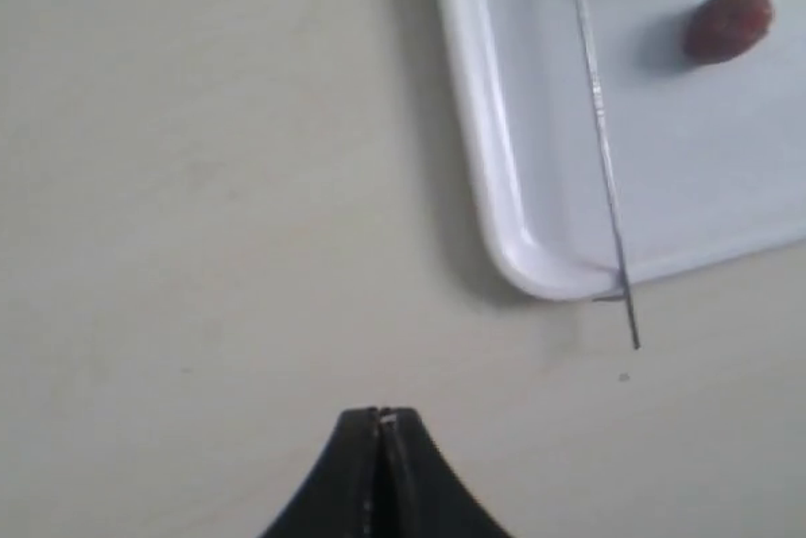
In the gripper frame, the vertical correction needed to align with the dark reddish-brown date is 76 mm up.
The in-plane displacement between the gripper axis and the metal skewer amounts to 76 mm right and 69 mm up.
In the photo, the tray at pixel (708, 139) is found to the right of the gripper.
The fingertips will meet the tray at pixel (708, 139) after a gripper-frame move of 125 mm right, 33 mm up and 154 mm forward.
